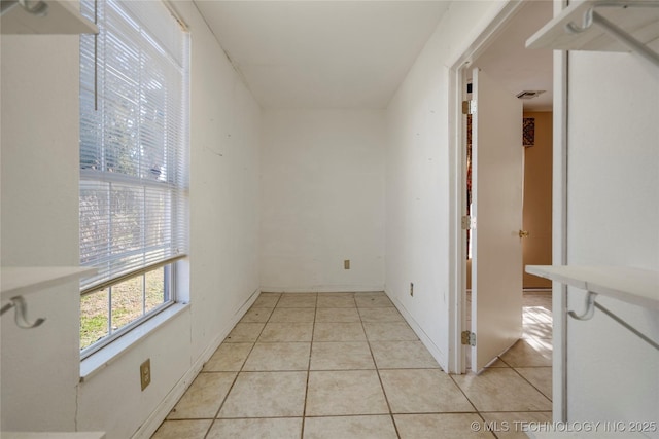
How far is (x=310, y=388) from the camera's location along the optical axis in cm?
174

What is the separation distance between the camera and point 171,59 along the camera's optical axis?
159 cm

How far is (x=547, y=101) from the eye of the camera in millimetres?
3477

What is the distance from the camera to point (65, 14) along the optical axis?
22.8 inches

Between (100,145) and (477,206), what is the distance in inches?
79.4

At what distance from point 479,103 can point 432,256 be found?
1108mm

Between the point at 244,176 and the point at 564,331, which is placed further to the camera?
the point at 244,176

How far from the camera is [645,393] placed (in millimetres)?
762

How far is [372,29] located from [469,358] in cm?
254

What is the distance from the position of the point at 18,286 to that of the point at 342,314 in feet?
8.97

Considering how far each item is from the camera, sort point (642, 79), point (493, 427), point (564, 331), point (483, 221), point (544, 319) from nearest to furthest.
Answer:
point (642, 79), point (564, 331), point (493, 427), point (483, 221), point (544, 319)

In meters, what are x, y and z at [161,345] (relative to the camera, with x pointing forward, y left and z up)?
(1.46, 0.88, -0.66)

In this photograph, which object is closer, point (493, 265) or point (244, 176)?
point (493, 265)

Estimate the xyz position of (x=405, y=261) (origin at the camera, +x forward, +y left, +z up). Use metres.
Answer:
(2.89, -0.78, -0.44)

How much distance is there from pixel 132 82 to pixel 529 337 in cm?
334

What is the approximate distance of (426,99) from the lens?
7.50 feet

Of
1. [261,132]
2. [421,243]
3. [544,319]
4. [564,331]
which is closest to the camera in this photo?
[564,331]

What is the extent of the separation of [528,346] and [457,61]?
2256mm

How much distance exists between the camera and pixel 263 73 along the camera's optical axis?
278 cm

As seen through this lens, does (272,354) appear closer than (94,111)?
No

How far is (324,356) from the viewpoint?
83.5 inches

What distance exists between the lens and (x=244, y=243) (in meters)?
2.99

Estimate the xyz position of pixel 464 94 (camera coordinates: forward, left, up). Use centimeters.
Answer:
(188, -91, 84)
